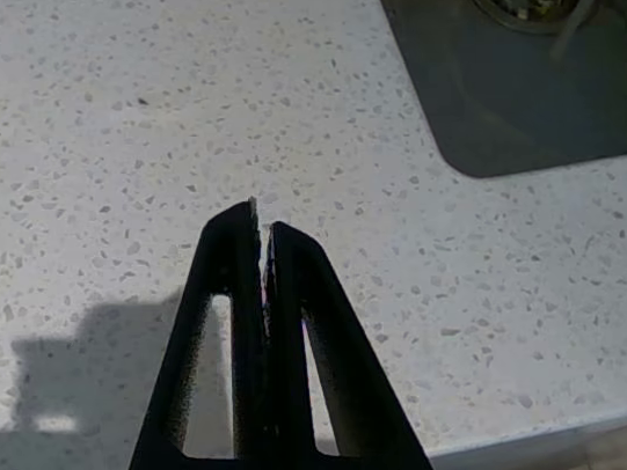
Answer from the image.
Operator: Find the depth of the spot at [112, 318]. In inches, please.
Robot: 11 inches.
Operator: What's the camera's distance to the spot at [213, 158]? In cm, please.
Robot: 31 centimetres.
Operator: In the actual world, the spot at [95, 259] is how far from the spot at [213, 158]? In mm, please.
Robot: 64 millimetres.
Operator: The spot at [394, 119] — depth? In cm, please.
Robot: 33 centimetres.
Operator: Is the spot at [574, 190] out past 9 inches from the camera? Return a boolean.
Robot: True
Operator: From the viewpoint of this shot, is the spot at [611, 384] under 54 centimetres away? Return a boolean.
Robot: True
